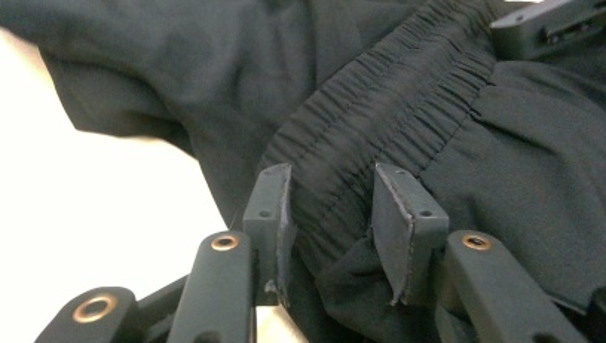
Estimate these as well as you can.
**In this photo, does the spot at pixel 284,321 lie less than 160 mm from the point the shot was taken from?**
Yes.

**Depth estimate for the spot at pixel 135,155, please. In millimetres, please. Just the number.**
130

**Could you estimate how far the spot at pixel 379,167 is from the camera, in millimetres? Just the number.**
94

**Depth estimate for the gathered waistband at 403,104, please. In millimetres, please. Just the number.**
123

